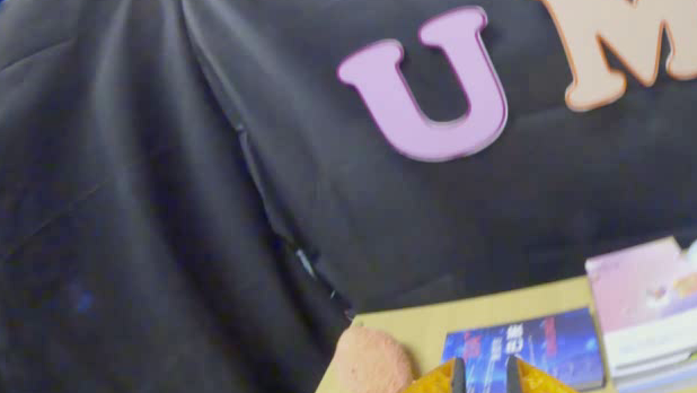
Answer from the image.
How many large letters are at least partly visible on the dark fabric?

Two large letters are at least partly visible on the dark fabric.

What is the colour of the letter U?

Light purple

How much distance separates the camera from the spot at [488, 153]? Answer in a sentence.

I'd say 0.631m.

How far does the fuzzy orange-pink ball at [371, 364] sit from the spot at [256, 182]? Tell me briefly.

Somewhere around 0.545m.

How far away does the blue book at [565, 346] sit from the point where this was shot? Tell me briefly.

Around 0.400m.

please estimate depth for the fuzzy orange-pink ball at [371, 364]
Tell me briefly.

Looks like 0.557m.

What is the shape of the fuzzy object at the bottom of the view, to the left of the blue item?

The fuzzy object is roughly round.

